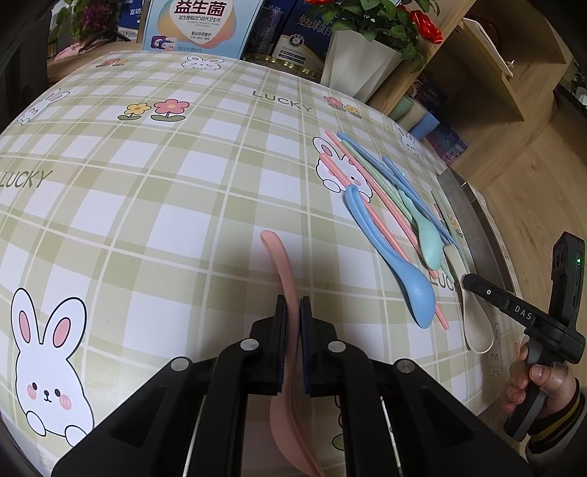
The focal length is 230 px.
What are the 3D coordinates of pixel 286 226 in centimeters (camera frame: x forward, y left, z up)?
(16.3, 0.4, 1.3)

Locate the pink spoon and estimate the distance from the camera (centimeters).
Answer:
(284, 272), 13.8 centimeters

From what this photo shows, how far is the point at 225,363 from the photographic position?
68mm

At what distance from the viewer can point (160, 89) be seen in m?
0.198

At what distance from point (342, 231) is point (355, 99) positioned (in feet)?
1.308

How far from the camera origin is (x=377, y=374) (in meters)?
0.067

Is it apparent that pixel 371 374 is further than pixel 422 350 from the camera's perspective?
No

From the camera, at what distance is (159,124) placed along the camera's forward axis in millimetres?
168

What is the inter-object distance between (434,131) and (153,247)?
0.925 metres

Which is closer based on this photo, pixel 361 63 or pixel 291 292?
pixel 291 292

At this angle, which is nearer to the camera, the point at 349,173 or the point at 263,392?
the point at 263,392

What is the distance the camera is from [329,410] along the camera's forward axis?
10.6 cm

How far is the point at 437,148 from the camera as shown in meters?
0.639

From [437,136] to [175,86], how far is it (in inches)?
32.87

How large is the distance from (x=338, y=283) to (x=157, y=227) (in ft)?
0.415

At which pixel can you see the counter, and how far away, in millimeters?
(147, 206), 126 millimeters

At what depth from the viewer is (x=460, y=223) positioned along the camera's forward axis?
0.323 m

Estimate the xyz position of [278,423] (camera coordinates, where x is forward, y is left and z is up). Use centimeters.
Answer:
(9.0, 0.7, -9.3)

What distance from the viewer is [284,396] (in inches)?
3.88
